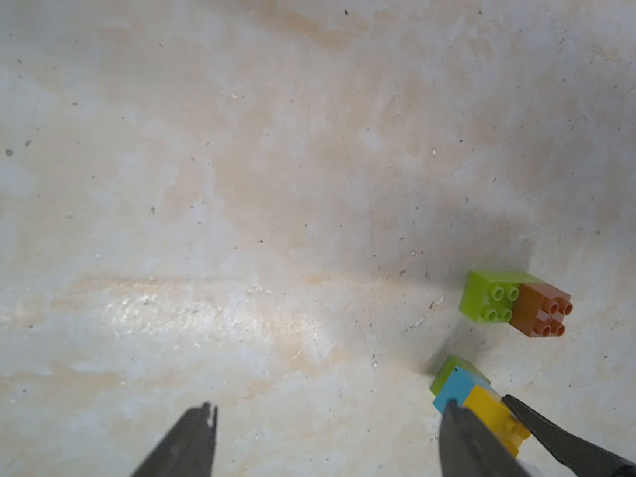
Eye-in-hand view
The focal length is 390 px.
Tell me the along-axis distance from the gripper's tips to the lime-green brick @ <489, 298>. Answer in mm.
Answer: 154 mm
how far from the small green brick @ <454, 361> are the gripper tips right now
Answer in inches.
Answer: 9.4 in
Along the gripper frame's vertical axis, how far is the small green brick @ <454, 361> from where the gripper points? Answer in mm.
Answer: down by 152 mm
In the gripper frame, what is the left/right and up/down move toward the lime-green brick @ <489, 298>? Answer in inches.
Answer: right by 4.8 in, down by 3.8 in
